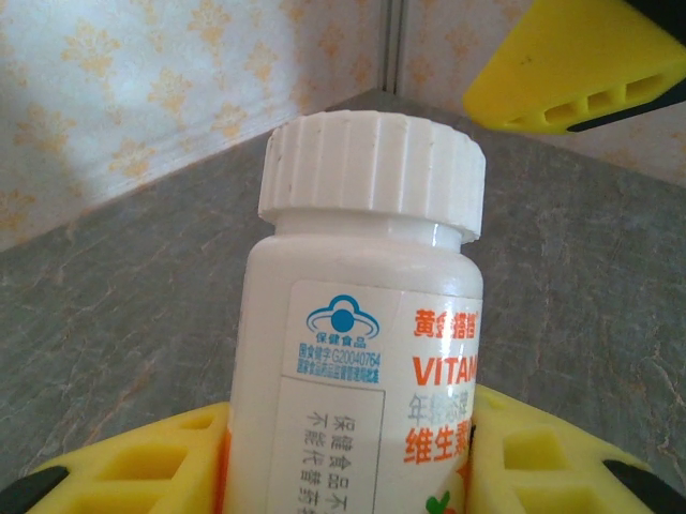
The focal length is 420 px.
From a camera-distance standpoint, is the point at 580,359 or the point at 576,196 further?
the point at 576,196

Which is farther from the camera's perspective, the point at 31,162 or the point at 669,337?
the point at 31,162

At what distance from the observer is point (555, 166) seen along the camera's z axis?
55.9 cm

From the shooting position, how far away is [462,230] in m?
0.073

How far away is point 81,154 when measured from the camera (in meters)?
0.463

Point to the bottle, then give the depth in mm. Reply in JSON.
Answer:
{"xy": [364, 321], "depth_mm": 63}

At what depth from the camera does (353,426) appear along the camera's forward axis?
6.2 cm

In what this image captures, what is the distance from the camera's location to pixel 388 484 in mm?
62

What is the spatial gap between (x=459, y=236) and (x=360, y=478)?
0.140ft

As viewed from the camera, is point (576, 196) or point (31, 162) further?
point (576, 196)

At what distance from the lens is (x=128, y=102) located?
476 millimetres

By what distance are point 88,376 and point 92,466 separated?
31.1 centimetres

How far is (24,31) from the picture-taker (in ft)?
1.253

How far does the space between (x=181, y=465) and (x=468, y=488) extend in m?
0.046

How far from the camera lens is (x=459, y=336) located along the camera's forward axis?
6.8 cm

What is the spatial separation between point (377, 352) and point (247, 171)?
521 mm

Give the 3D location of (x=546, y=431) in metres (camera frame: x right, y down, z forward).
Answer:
(0.034, 0.028, 0.068)

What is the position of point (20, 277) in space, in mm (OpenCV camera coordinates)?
(-308, 19, 406)
